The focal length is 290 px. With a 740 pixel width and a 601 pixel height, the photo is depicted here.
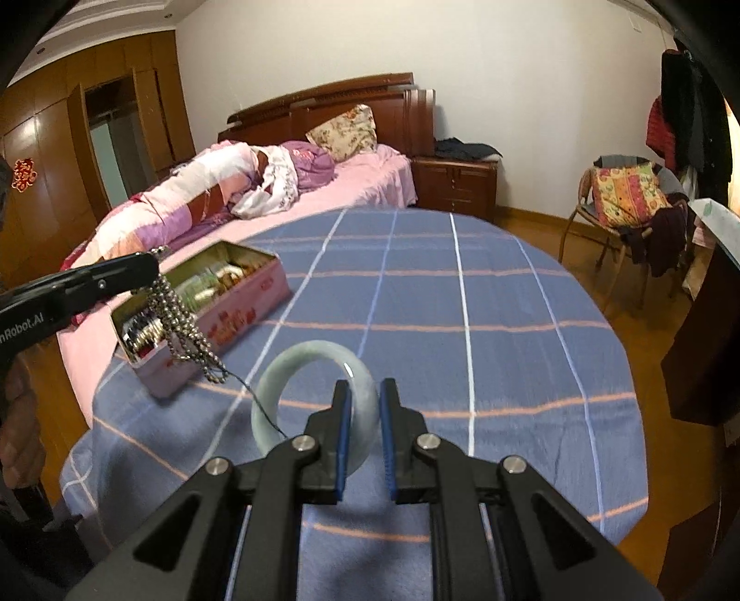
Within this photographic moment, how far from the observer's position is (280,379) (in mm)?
141

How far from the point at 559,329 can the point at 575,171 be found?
6.563 ft

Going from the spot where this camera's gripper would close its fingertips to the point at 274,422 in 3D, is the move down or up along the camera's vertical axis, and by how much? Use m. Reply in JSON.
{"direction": "down", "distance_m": 0.019}

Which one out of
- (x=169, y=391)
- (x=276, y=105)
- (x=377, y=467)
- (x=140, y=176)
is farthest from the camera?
(x=140, y=176)

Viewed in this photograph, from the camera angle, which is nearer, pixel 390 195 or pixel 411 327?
pixel 411 327

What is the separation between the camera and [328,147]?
1549 mm

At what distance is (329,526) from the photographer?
0.435ft

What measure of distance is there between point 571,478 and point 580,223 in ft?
7.180

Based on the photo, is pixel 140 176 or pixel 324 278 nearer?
pixel 324 278

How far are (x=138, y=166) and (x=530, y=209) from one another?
373.3 centimetres

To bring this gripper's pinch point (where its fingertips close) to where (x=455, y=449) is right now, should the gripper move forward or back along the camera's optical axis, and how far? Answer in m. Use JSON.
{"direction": "back", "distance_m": 0.056}

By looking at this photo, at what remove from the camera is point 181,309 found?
0.156m

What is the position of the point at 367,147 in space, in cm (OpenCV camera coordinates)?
(4.2, -101.9, 149.6)

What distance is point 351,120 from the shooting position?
150.2 centimetres

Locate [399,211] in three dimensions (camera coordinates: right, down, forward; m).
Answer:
(0.065, -0.175, 0.451)

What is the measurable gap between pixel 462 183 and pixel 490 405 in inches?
64.09

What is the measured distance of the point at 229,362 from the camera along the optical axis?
24.8 cm

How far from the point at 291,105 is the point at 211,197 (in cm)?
147.4

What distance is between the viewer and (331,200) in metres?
1.053

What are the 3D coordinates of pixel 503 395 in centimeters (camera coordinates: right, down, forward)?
(10.5, 5.8, 18.4)

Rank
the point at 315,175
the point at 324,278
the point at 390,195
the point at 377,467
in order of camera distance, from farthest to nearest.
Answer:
the point at 390,195
the point at 315,175
the point at 324,278
the point at 377,467

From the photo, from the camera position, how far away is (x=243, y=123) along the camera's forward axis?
1.957m

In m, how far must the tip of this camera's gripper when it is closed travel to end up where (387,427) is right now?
0.041

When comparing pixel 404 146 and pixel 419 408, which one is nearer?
pixel 419 408

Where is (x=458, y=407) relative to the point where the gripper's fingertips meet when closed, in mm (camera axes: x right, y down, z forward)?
(68, 28, 57)

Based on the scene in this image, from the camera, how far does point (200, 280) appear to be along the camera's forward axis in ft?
1.112

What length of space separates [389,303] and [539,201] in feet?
6.614
